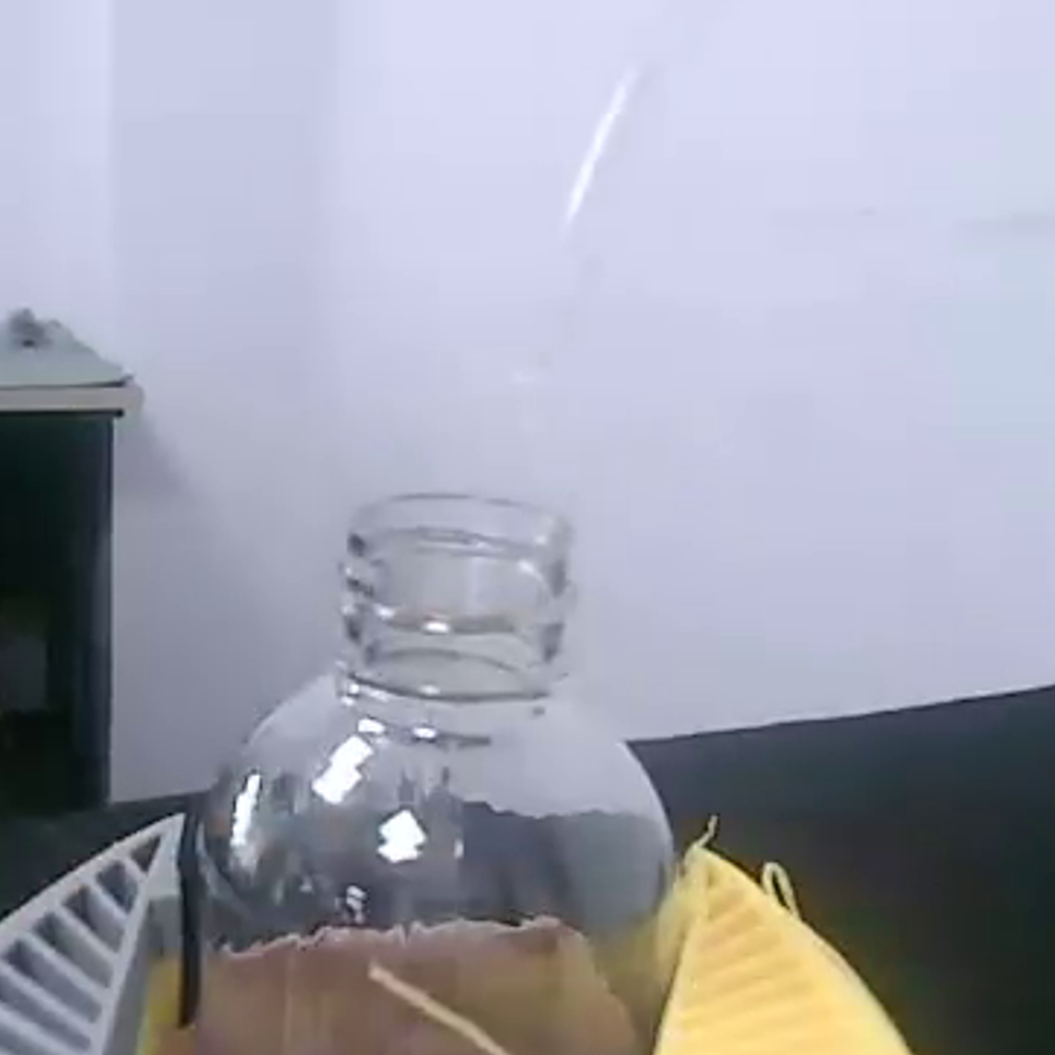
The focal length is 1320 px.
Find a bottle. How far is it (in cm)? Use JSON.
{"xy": [429, 823], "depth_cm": 10.8}
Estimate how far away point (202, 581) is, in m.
2.083
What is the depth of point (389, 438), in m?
1.693
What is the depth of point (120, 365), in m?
2.075
